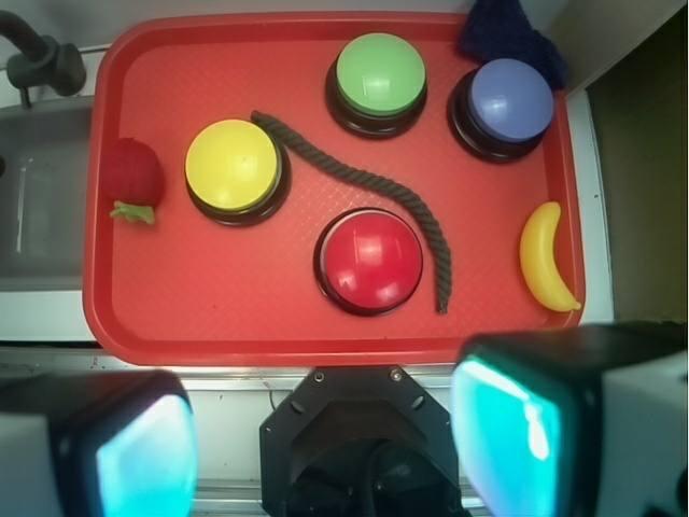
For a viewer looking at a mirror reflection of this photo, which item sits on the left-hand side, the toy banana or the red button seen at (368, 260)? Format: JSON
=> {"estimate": "the toy banana"}
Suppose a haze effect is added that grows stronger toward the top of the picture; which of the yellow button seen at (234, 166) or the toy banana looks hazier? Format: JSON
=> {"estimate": "the yellow button"}
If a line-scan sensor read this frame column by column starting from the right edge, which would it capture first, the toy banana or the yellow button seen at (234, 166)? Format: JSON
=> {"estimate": "the toy banana"}
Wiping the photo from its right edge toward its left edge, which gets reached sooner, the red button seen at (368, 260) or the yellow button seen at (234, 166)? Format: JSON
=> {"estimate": "the red button"}
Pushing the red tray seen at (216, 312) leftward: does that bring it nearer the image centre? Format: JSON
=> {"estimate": "no"}
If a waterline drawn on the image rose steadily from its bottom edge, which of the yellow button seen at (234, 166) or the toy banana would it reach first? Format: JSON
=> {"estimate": "the toy banana"}
